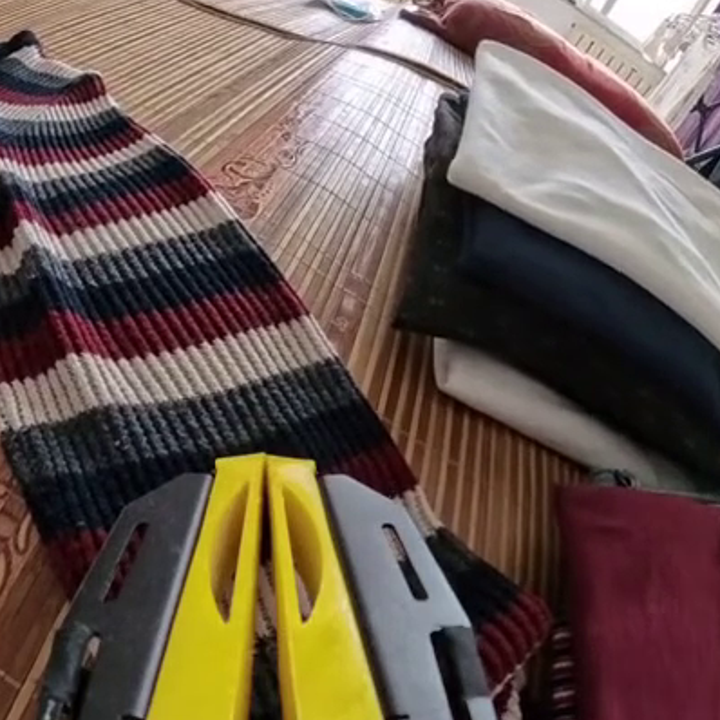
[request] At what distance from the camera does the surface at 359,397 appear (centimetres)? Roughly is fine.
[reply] Around 27 centimetres.
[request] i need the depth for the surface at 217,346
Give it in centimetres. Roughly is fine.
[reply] Somewhere near 25 centimetres.
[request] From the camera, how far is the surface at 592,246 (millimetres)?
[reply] 312 millimetres, roughly.
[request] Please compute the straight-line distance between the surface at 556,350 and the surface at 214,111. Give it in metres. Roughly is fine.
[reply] 0.38 metres or so.
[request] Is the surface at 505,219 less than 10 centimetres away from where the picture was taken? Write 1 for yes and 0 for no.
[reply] 0
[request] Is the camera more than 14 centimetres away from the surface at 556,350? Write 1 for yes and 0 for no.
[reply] 1
